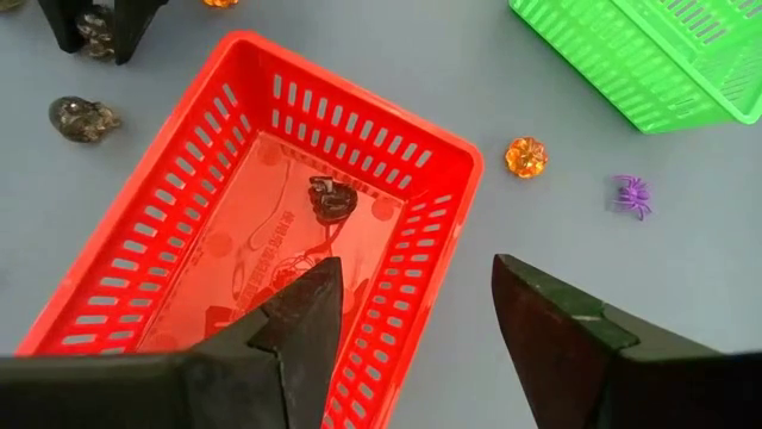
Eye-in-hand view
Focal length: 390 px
1. A stop to keep the dark translucent skull trinket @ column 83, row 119 from being dragged toward the gripper should go on which side of the dark translucent skull trinket, right or left, in the camera's view?
right
2. If the image is split into two equal columns numbered 0 and 1 from the left, which holds the dark translucent skull trinket, column 1 or column 0?
column 0
